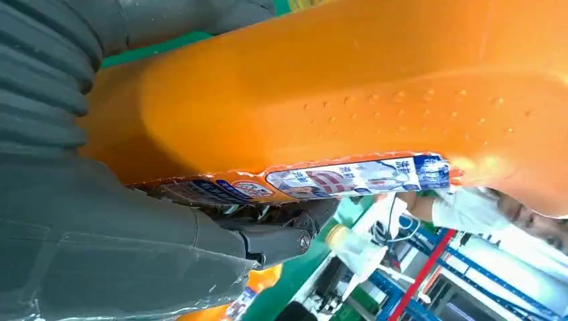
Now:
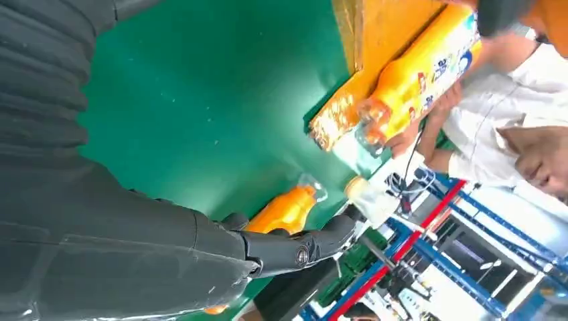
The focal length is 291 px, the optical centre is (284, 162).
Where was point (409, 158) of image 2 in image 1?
[391, 204]
